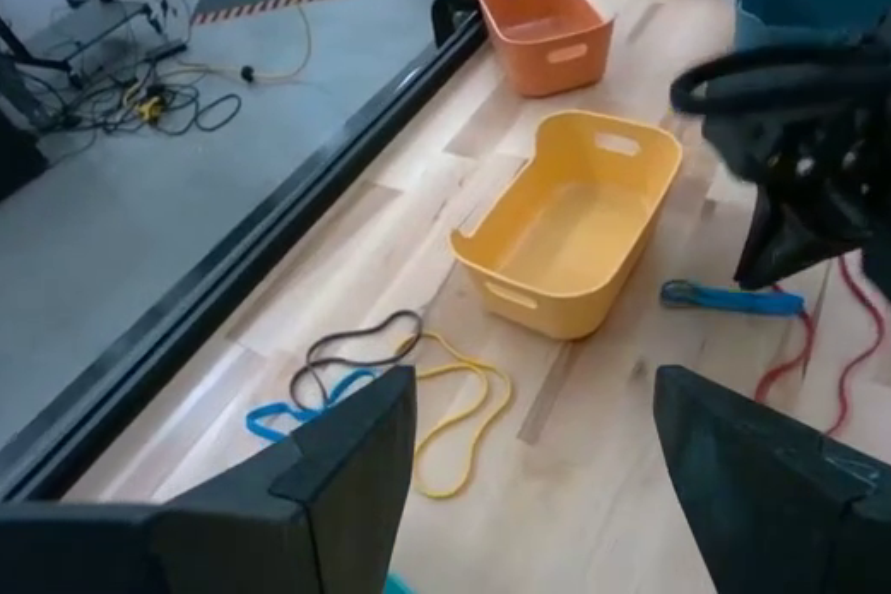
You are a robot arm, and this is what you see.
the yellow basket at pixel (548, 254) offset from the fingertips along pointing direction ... 11 in.
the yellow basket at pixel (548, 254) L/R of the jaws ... Right.
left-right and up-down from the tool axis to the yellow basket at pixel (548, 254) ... Right: 1 in and down: 2 in.
